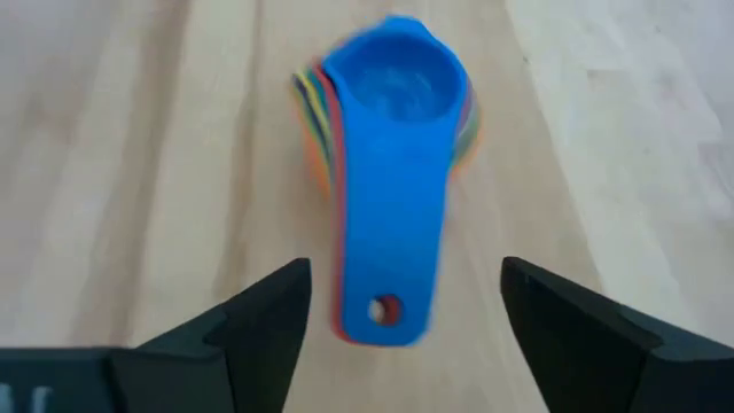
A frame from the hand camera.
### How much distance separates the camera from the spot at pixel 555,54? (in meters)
0.272 m

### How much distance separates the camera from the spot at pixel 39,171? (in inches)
7.3 in

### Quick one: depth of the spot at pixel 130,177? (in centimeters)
19.0 cm

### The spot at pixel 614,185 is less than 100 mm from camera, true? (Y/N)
N

